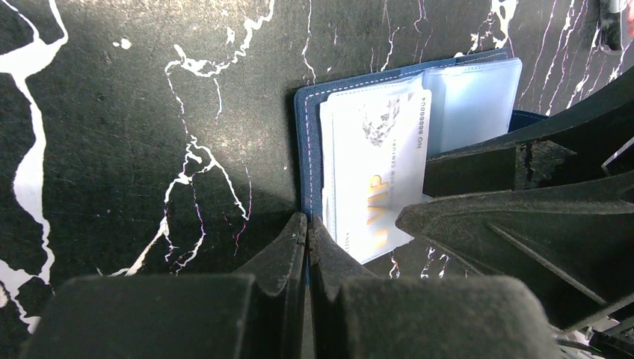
the spot at (50, 114) camera depth: 8.7 cm
range to the spot at (274, 52): 11.8 cm
distance from camera to the spot at (19, 173): 8.7 cm
the spot at (605, 216) depth from viewpoint: 11.2 cm
point-to-point distance the spot at (274, 52)–the spot at (238, 120): 2.8 cm
the spot at (505, 273) depth estimate: 13.8 cm
